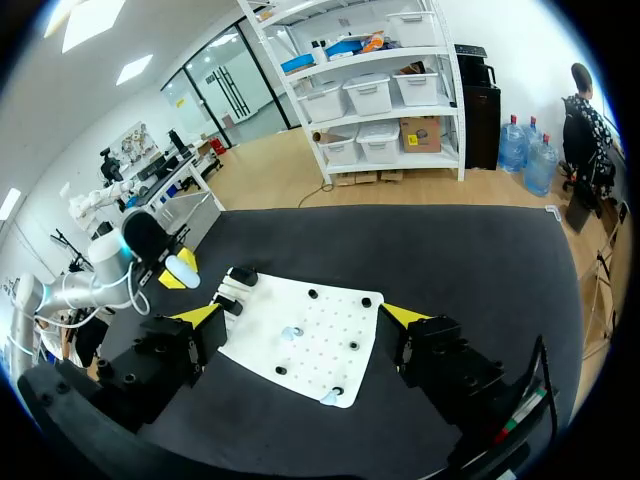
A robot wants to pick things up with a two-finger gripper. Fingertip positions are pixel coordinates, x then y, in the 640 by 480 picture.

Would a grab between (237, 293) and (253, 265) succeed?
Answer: Yes

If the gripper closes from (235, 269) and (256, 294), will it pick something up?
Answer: Yes

